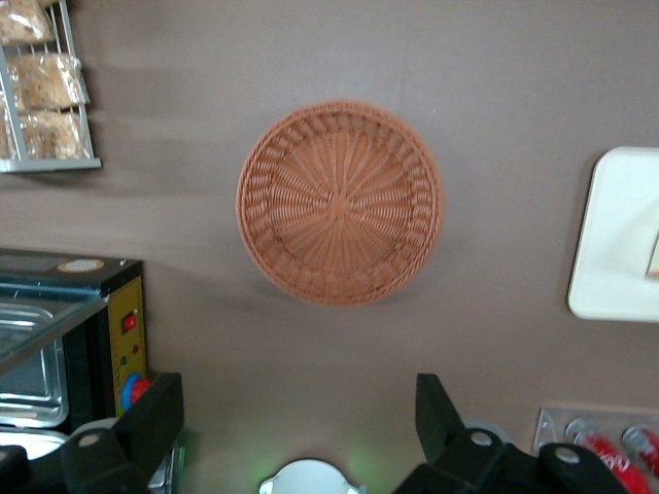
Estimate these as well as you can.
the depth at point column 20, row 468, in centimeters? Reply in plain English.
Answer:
The range from the camera to point column 20, row 468 is 10 cm.
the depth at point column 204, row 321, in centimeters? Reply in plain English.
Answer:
The range from the camera to point column 204, row 321 is 68 cm.
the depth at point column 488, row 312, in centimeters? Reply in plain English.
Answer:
The range from the camera to point column 488, row 312 is 66 cm.
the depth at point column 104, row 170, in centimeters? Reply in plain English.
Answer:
The range from the camera to point column 104, row 170 is 62 cm.
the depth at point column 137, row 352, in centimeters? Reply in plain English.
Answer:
The range from the camera to point column 137, row 352 is 65 cm.
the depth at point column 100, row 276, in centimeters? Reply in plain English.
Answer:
The range from the camera to point column 100, row 276 is 56 cm.
